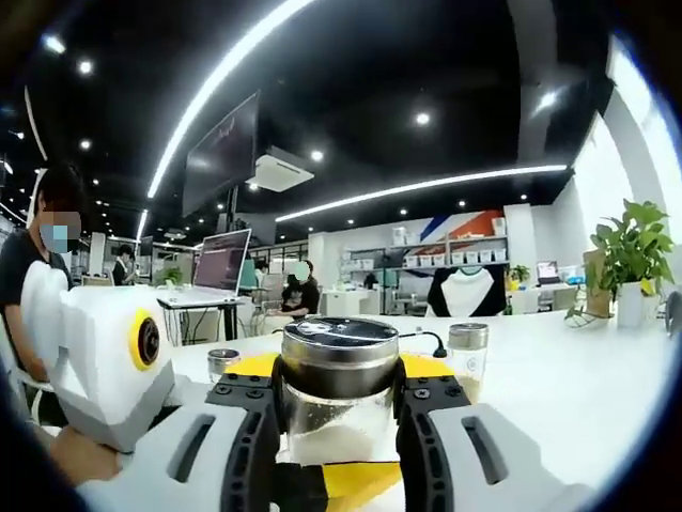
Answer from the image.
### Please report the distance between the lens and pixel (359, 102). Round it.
Its depth is about 224 cm.

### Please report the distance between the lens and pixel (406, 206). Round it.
Its depth is about 543 cm.

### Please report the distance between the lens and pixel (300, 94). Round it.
Its depth is about 208 cm.

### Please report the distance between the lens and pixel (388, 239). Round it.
Its depth is about 577 cm.

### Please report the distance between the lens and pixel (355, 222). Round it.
Its depth is about 607 cm.

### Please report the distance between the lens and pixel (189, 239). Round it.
Its depth is about 521 cm.

